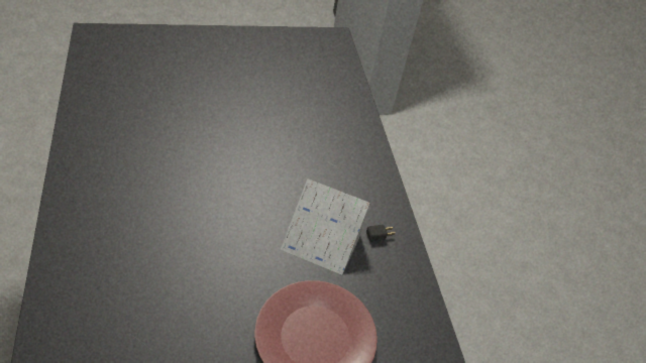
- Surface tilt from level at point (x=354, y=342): 21°
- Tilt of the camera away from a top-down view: 43°
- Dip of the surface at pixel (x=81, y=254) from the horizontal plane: 0°
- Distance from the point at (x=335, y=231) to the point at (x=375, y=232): 9 centimetres
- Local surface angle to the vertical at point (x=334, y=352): 90°
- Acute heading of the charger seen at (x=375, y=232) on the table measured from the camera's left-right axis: 14°
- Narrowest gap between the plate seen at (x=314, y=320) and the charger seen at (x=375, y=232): 13 centimetres
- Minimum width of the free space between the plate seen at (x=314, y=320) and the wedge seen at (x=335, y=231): 4 centimetres
